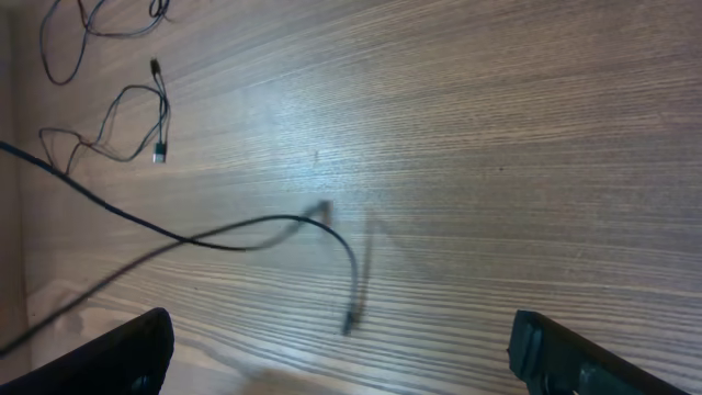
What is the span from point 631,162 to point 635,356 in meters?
0.15

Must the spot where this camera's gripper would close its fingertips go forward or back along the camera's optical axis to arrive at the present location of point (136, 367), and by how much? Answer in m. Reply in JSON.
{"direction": "back", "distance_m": 0.017}

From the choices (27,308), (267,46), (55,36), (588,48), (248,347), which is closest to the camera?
(588,48)

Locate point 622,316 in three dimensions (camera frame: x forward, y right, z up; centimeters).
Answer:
(27.6, 21.6, -9.4)

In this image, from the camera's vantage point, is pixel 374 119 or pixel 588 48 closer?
pixel 588 48

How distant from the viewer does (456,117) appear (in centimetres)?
32.8

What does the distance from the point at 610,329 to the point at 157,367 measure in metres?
0.33

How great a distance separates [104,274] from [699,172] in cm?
76.3

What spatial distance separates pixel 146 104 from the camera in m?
0.53

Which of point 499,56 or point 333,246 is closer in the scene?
point 499,56

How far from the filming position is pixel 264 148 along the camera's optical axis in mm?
431

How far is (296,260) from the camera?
1.362 feet

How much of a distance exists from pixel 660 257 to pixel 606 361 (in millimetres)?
272

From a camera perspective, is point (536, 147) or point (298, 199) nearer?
point (536, 147)

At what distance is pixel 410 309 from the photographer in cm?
35.4

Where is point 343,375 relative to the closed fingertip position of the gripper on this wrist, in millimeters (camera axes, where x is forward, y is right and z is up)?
(297, -3, -163)

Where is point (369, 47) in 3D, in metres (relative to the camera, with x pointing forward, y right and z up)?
(0.366, 0.023, 0.154)

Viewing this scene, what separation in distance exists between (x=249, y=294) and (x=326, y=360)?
0.13 m

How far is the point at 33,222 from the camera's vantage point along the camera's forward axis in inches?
27.84

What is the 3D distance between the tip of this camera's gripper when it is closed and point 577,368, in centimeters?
5.2

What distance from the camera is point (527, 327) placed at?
0.09 metres

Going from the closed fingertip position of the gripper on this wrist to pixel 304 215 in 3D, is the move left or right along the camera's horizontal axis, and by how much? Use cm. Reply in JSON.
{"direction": "left", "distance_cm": 4.9}

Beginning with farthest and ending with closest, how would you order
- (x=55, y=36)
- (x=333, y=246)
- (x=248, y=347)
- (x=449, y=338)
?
1. (x=55, y=36)
2. (x=248, y=347)
3. (x=333, y=246)
4. (x=449, y=338)

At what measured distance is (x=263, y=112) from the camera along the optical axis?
1.413ft

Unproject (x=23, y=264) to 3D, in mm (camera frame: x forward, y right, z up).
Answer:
(730, -671, -141)

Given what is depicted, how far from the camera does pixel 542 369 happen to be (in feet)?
0.27

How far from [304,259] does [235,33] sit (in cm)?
29.6
